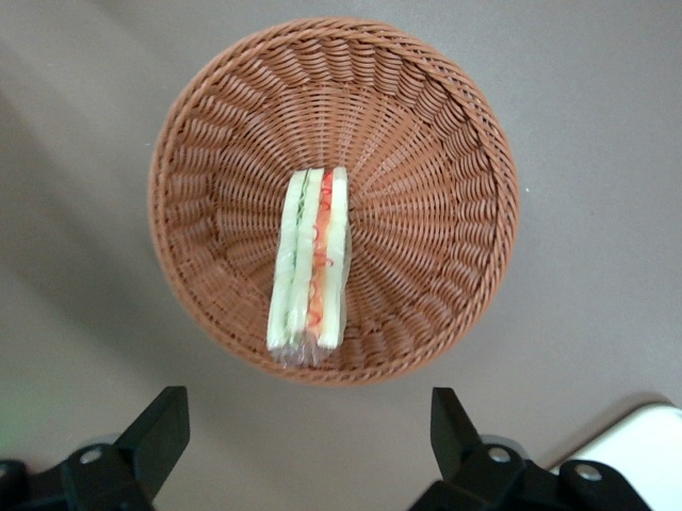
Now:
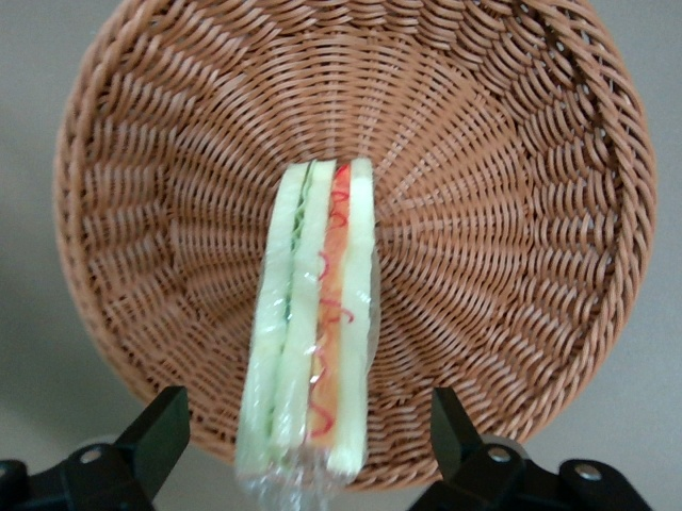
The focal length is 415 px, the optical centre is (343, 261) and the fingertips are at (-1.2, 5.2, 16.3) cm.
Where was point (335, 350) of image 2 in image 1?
[322, 281]
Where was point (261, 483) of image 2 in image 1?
[281, 350]
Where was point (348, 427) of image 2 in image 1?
[330, 321]
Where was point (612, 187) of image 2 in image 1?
[492, 183]
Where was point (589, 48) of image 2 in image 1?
[472, 101]
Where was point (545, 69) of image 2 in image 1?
[449, 110]
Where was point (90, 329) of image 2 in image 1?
[169, 280]
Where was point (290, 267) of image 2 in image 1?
[296, 235]
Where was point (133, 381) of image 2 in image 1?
[196, 314]
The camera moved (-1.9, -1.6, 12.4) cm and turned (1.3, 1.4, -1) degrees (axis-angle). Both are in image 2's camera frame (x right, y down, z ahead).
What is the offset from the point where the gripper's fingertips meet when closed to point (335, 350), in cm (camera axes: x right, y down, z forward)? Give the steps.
Match in image 1: (322, 281)
Lens distortion: small
With the camera's turn undone = (322, 281) rotated by (-1.3, -1.4, 1) degrees = (311, 290)
Disparity in y = 290 - 350 = -60 px
Pixels from centre = 290 - 261 = 29 px
Depth = (focal length * move down - pixels from centre * move ahead) / disparity = (415 * (-1.6) - 29 * 12.4) / (-60) = (-664 - 359.6) / (-60) = -1023.6 / (-60) = 17.1 cm
Right of the camera = (x - centre x) * depth / focal length = (335 - 343) * 17.1 / 415 = -0.3 cm
Down from the camera = (y - centre y) * depth / focal length = (350 - 261) * 17.1 / 415 = 3.7 cm
Offset = (right, down, depth) - fingertips = (-0.3, 3.7, 17.1) - (-1.2, 5.2, 16.3) = (0.9, -1.5, 0.8) cm
Between the fingers? maybe
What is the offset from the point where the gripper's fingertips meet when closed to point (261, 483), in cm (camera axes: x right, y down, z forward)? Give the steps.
Match in image 1: (281, 350)
Lens distortion: small
With the camera's turn undone = (281, 350) rotated by (-1.3, -1.4, 1) degrees = (269, 359)
Disparity in y = 359 - 483 = -124 px
Pixels from centre = 359 - 261 = 98 px
Depth = (focal length * move down - pixels from centre * move ahead) / disparity = (415 * (-1.6) - 98 * 12.4) / (-124) = (-664 - 1215.2) / (-124) = -1879.2 / (-124) = 15.2 cm
Right of the camera = (x - centre x) * depth / focal length = (261 - 343) * 15.2 / 415 = -3.0 cm
Down from the camera = (y - centre y) * depth / focal length = (483 - 261) * 15.2 / 415 = 8.1 cm
Offset = (right, down, depth) - fingertips = (-3.0, 8.1, 15.2) - (-1.2, 5.2, 16.3) = (-1.8, 2.9, -1.1) cm
Between the fingers? no
